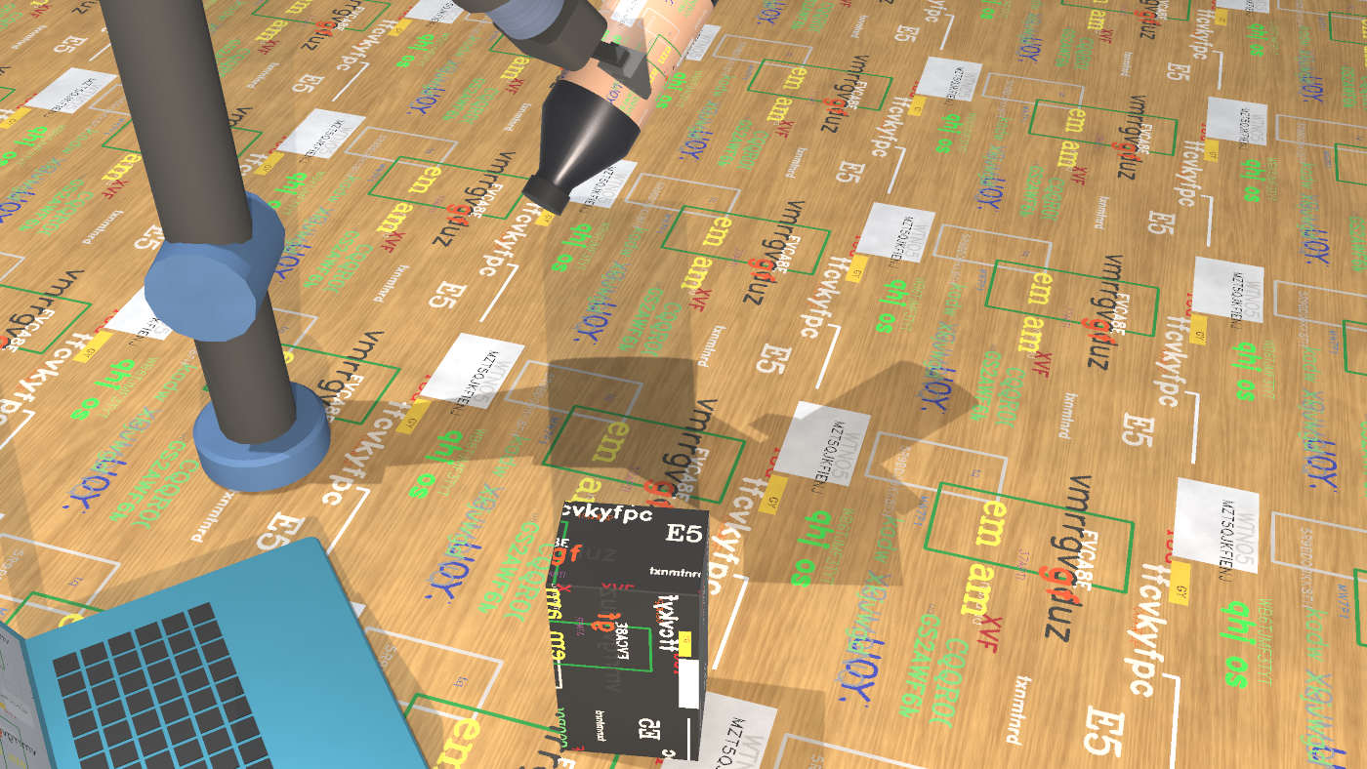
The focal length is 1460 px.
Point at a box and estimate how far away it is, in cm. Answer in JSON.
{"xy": [630, 628], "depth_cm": 88.8}
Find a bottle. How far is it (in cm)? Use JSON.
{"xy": [604, 106], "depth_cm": 93.3}
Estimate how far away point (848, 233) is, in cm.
142.9
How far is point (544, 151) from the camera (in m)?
0.950
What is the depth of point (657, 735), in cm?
95.8
